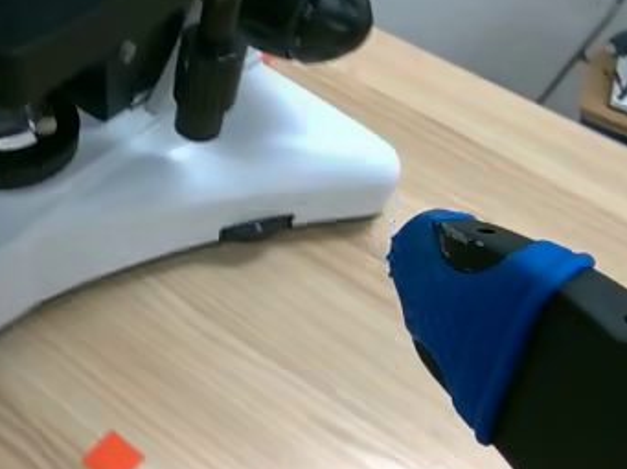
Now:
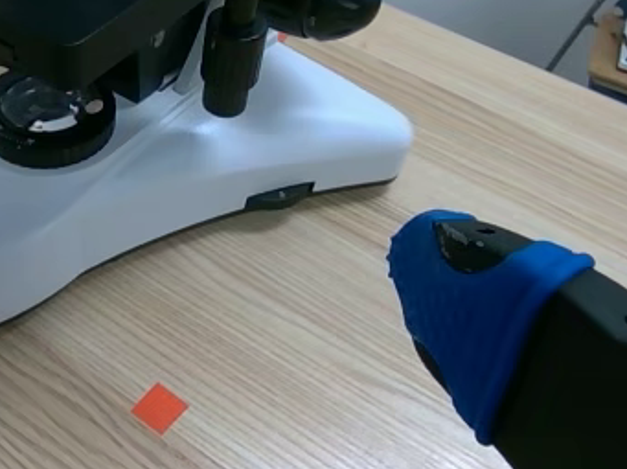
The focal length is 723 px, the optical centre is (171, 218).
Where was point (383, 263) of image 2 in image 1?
[364, 306]
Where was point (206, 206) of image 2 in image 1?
[176, 237]
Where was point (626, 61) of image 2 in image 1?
[617, 99]
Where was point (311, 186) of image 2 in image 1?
[290, 219]
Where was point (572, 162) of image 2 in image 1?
[567, 204]
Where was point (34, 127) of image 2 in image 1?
out of view
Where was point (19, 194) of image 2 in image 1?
out of view
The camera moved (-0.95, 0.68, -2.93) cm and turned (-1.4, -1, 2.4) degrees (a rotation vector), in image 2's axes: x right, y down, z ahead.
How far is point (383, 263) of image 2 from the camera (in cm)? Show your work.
Match in image 1: (364, 306)
Lens distortion: small
Corrected for the turn = (364, 306) rotated by (1.4, 1, -2.4) degrees = (380, 280)
Shift in y = 280 - 263 = 17 px
Pixels from centre = 280 - 218 = 62 px
Depth = (focal length * move down - pixels from centre * move ahead) / shift = (723 * 0.68 - 62 * (-2.93)) / 17 = (491.64 - (-181.66)) / 17 = 673.3 / 17 = 39.6 cm
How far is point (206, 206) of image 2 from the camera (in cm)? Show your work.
Match in image 1: (176, 237)
Lens distortion: small
Corrected for the turn = (176, 237) rotated by (1.4, 1, -2.4) degrees = (189, 219)
Shift in x = 189 - 206 = -17 px
Pixels from centre = 189 - 171 = 18 px
Depth = (focal length * move right - pixels from centre * move ahead) / shift = (723 * (-0.95) - 18 * (-2.93)) / (-17) = (-686.85 - (-52.74)) / (-17) = -634.11 / (-17) = 37.3 cm
